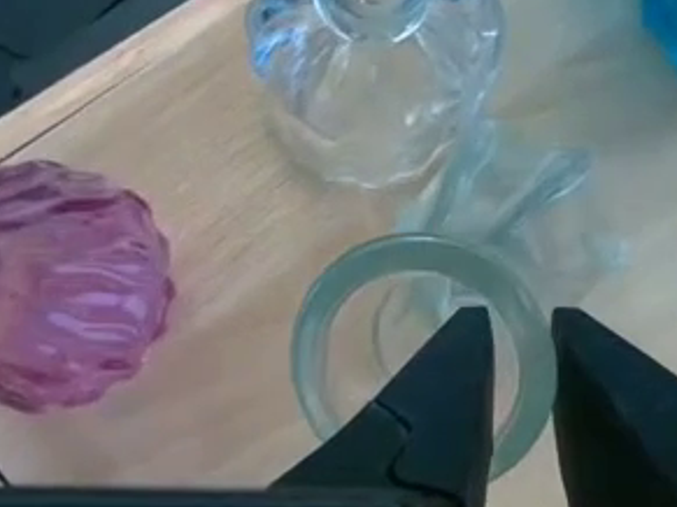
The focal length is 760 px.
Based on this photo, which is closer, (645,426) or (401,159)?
(645,426)

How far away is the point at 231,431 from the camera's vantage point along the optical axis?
226 millimetres

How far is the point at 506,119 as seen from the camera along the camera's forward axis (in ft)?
0.767

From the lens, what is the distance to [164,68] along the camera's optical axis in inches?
9.41

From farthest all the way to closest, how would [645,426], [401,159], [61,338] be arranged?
[401,159] > [61,338] > [645,426]

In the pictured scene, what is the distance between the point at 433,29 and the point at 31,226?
100mm

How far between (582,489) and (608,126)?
0.565 ft

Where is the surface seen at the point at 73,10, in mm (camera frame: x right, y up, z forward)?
(-416, 389, 1258)

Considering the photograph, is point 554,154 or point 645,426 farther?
point 554,154

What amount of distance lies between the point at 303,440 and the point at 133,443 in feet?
0.154

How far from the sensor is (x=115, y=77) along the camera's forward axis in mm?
244

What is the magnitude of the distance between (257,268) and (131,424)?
0.055 metres

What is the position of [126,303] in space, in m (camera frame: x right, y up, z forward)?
(-0.048, -0.011, 0.187)

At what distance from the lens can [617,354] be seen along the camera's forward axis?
0.084 meters

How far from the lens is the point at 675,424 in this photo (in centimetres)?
6.7

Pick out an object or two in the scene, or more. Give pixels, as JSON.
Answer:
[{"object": "clear vase", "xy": [371, 43]}]

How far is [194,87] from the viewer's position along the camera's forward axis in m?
0.238

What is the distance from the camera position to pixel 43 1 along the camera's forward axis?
1263 mm
